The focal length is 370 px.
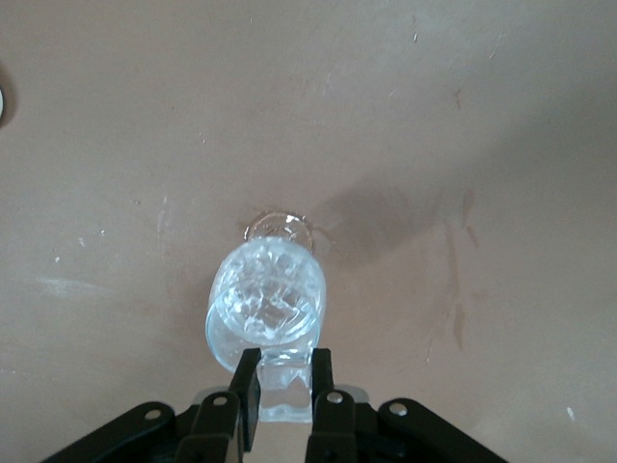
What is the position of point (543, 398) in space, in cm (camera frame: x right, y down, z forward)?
(28.1, 20.0, 44.7)

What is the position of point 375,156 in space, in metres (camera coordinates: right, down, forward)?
(0.066, -0.078, 0.380)

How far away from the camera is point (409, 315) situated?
419mm

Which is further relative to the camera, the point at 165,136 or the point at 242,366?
the point at 165,136

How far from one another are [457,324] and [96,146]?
0.430 m

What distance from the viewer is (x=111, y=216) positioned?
38.7cm

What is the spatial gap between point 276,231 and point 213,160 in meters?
0.097

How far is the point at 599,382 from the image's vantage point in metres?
0.443

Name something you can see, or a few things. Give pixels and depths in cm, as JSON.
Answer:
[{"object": "ice chunk", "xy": [286, 394], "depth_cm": 16.4}]

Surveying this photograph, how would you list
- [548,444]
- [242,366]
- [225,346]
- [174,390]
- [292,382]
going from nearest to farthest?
[242,366] < [292,382] < [225,346] < [174,390] < [548,444]

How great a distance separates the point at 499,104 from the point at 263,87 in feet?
0.776

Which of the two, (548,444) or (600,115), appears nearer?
(600,115)

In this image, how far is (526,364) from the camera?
1.429 feet

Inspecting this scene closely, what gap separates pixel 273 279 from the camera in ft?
0.859

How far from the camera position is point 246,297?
256 millimetres

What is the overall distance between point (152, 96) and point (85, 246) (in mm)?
173

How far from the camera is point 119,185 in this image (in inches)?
14.98

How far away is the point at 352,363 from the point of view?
1.412 feet
